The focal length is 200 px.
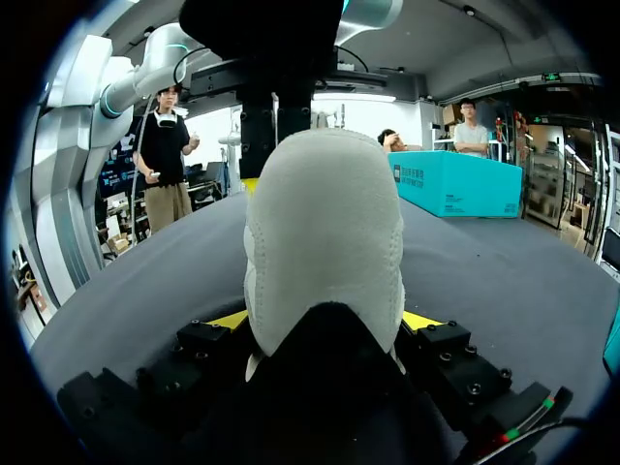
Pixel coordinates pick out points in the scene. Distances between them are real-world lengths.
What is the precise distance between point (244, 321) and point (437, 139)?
5.156 metres

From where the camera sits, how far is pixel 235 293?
175 mm

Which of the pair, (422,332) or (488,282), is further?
(488,282)

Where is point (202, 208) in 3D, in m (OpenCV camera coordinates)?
(-0.414, -0.101, 0.597)

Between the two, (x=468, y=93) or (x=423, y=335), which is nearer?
(x=423, y=335)

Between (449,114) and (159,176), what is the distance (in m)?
5.296

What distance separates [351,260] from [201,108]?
231.82 inches

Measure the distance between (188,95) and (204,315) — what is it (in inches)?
6.64

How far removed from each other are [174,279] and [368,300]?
9.06 inches

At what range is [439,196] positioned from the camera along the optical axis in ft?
1.209

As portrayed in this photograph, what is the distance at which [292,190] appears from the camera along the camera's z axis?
0.238 feet

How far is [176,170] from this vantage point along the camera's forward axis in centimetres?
117.7

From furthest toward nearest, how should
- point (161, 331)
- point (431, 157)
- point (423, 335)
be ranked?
point (431, 157) > point (161, 331) > point (423, 335)

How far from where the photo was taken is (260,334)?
0.077 m

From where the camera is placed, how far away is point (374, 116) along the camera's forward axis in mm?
4036

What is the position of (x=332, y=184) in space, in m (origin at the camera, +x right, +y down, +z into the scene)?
(0.003, -0.019, 0.071)

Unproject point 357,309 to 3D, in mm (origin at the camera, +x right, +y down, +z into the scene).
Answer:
(12, 27, 74)

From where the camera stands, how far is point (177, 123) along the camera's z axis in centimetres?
106.4

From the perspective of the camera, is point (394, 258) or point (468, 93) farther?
point (468, 93)

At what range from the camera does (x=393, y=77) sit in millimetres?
3644

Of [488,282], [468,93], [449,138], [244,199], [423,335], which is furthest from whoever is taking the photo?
[449,138]

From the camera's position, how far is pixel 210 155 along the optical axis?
160.32 inches

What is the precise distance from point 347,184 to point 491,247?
0.975 feet
